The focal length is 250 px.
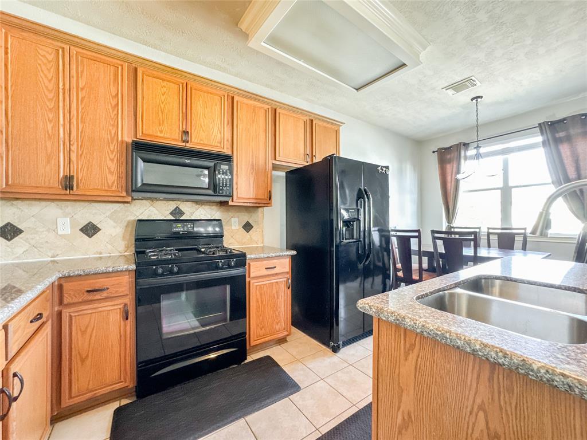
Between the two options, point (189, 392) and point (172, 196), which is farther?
point (172, 196)

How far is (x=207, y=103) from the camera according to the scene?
2.20m

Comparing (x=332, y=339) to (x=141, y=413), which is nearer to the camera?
(x=141, y=413)

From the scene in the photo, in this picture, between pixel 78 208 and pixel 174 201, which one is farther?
pixel 174 201

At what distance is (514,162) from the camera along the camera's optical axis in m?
3.74

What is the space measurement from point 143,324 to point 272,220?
1.62 metres

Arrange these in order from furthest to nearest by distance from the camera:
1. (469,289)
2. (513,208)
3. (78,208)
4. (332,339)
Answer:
(513,208)
(332,339)
(78,208)
(469,289)

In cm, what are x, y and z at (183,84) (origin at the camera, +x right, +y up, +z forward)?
(-92, 114, 208)

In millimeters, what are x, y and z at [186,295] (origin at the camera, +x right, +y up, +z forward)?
(-787, -555, 1822)

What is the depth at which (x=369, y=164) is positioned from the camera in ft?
8.36

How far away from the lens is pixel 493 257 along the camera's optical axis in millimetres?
2475

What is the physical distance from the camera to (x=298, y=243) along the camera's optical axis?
269 cm

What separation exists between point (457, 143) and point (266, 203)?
3.68 meters

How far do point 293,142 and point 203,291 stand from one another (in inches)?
69.2

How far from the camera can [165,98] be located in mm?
2014

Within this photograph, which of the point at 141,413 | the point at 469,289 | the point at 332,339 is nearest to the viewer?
the point at 469,289

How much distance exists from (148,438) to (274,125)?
260 cm

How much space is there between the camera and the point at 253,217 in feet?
9.06

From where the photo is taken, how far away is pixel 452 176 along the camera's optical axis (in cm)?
423

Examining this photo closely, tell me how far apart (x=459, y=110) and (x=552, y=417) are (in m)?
3.95

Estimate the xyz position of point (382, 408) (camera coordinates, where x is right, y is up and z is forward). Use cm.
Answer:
(28, -60, 79)

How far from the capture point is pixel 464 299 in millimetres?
1023

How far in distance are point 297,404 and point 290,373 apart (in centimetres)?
32
